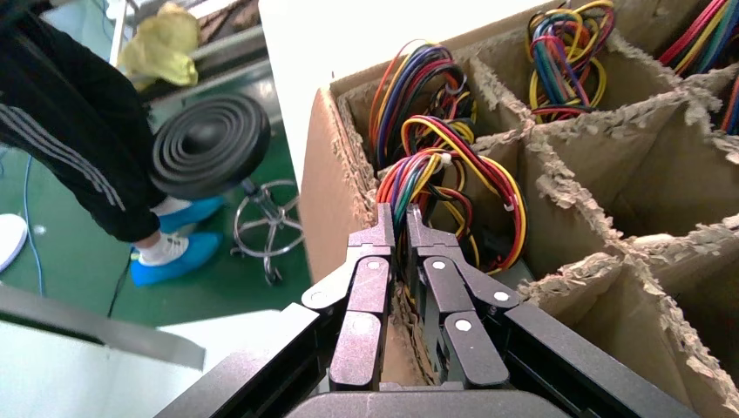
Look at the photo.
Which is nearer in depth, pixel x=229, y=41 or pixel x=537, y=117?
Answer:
pixel x=537, y=117
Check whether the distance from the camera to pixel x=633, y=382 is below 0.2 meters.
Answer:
yep
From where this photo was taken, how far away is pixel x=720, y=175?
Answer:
approximately 0.20 meters
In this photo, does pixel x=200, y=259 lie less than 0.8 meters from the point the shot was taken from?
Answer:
nope
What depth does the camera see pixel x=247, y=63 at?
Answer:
approximately 1.37 meters
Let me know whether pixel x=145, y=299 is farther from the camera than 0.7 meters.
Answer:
yep
